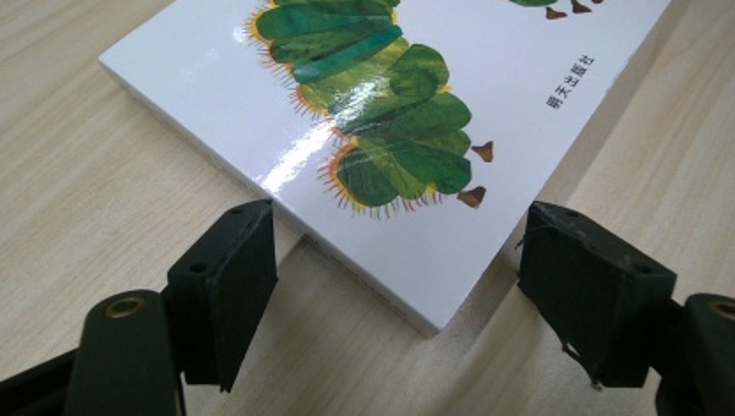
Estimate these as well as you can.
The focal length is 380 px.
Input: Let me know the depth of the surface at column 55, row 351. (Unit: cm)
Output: 9.8 centimetres.
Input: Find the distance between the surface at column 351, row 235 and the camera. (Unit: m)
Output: 0.086 metres.
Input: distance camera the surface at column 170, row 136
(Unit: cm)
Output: 12.6 centimetres.
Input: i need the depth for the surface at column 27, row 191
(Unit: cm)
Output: 11.7 centimetres.
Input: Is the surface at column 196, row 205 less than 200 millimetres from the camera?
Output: Yes.
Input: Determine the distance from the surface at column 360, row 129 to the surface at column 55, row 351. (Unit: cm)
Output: 9.7 centimetres.
